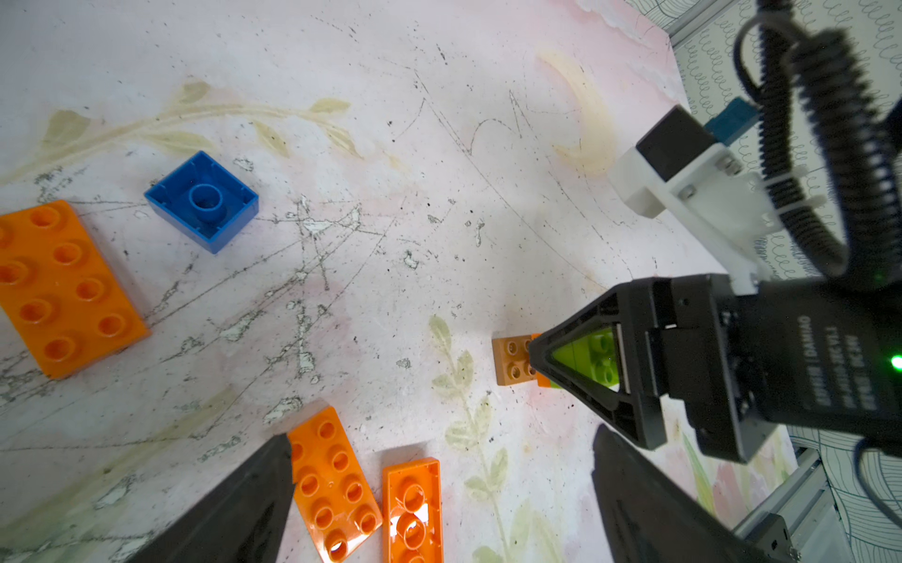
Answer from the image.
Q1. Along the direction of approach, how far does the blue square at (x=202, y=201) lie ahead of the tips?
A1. 9.2cm.

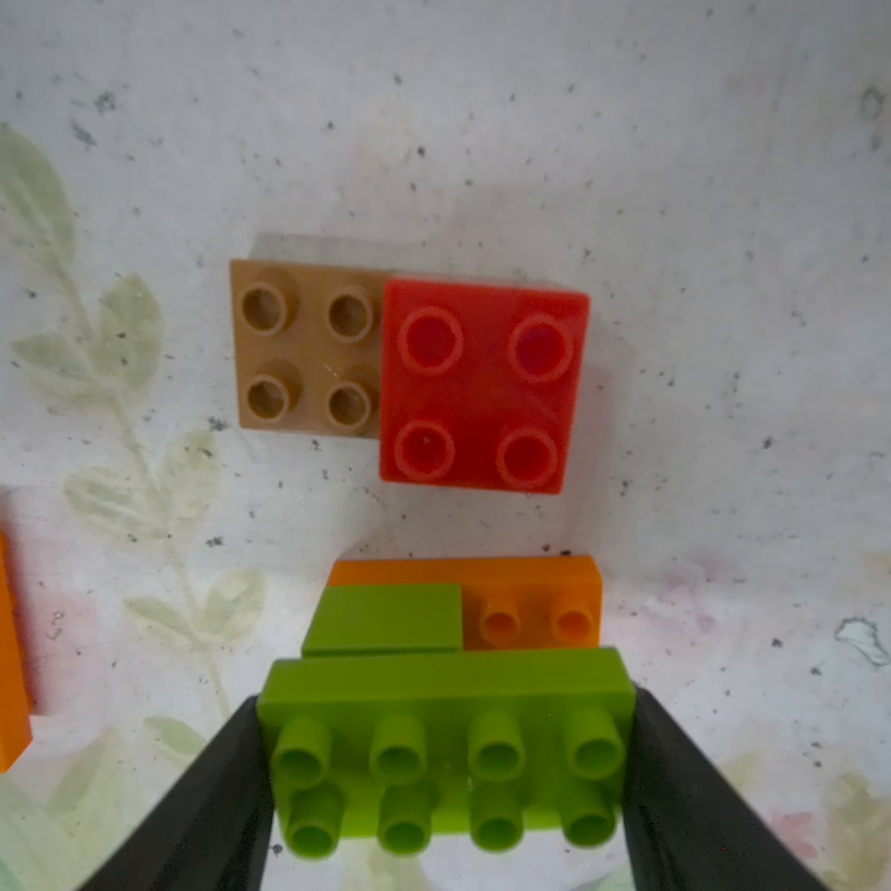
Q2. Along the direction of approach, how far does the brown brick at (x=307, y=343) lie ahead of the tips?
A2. 3.2cm.

